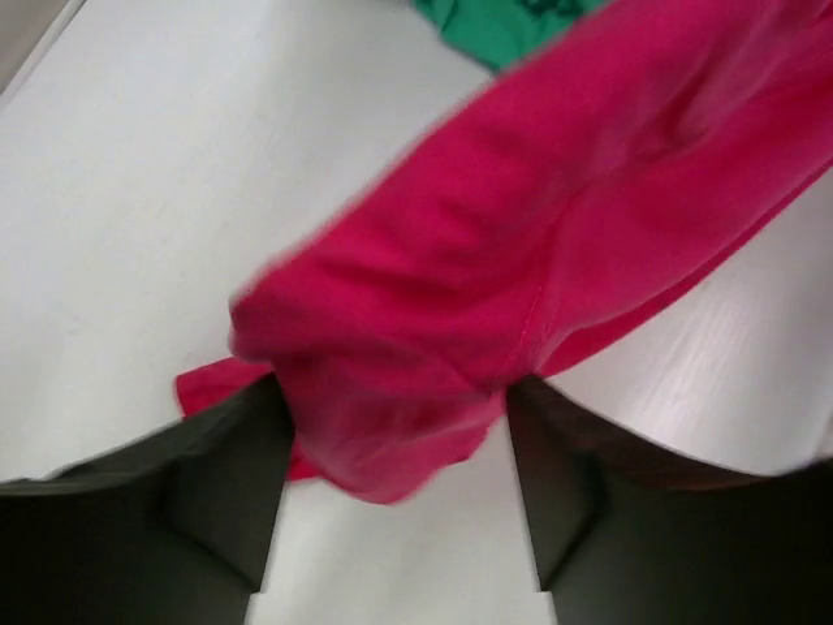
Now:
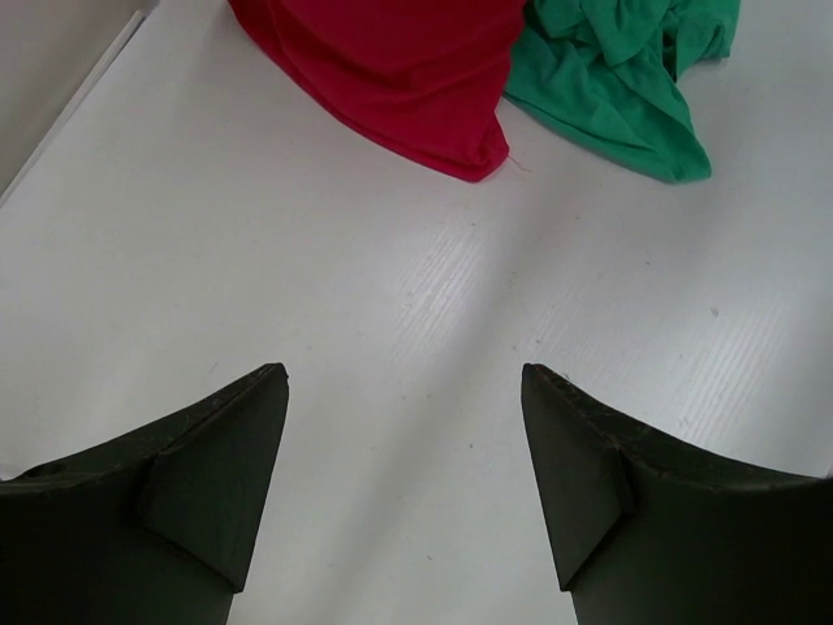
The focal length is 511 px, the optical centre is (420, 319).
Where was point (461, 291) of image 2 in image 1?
hidden
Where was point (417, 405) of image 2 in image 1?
hidden
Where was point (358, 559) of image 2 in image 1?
[347, 553]
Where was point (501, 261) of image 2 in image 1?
hidden
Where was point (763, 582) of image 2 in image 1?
on the gripper
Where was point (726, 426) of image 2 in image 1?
[717, 400]
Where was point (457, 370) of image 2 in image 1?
hidden
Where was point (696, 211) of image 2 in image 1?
hidden
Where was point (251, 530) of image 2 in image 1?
on the gripper
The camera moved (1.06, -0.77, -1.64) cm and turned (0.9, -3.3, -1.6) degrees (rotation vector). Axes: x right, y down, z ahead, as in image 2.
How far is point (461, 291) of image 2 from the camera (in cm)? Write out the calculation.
Same point in image 1: hidden, so can't triangulate
Estimated depth: about 40.3 cm
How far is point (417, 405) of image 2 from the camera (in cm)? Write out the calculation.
Same point in image 1: hidden, so can't triangulate
Estimated depth: about 39.0 cm
